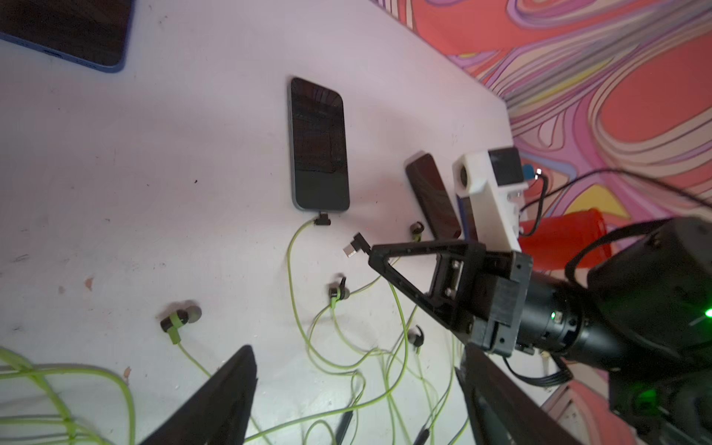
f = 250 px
1. What is the depth value of the blue-edged phone at [78, 31]? No need to be exact. Use a full sentence.
Looking through the camera, the blue-edged phone at [78, 31] is about 18 centimetres away.
2. Is the blue-edged phone at [78, 31] sitting left or right of the fingertips? Use a full sentence.
Compared with the jaws, the blue-edged phone at [78, 31] is off to the left.
